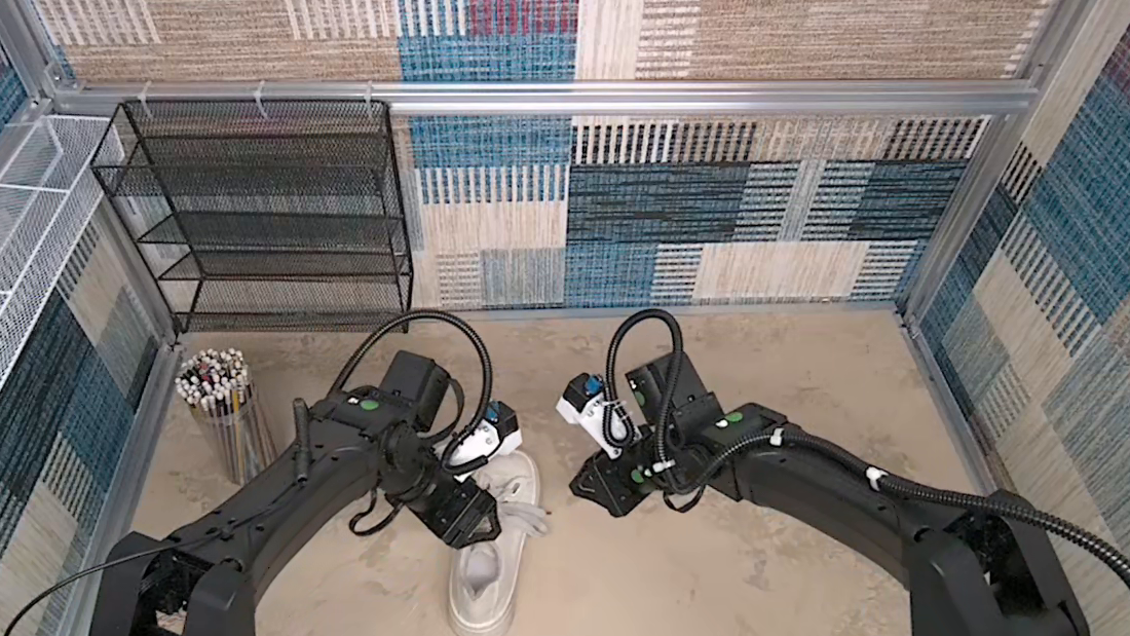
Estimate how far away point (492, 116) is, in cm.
100.4
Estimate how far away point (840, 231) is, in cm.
116.4
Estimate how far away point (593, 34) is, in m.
0.922
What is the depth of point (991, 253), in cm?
106.7
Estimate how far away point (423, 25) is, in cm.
90.5
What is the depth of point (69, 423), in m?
1.003
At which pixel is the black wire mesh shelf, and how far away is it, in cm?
(240, 209), 110.5 cm
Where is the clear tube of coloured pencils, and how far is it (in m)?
(217, 385), 0.905 m
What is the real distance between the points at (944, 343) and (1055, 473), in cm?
29.6
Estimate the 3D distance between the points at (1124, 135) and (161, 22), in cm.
106.6
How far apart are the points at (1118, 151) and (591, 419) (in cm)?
63.6
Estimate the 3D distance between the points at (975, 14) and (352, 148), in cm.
77.0
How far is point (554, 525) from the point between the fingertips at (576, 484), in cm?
10.1
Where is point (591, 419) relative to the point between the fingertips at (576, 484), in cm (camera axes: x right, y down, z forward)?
0.9, -7.8, -7.4
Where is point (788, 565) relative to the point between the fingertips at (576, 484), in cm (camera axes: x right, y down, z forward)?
26.4, 10.6, 4.9
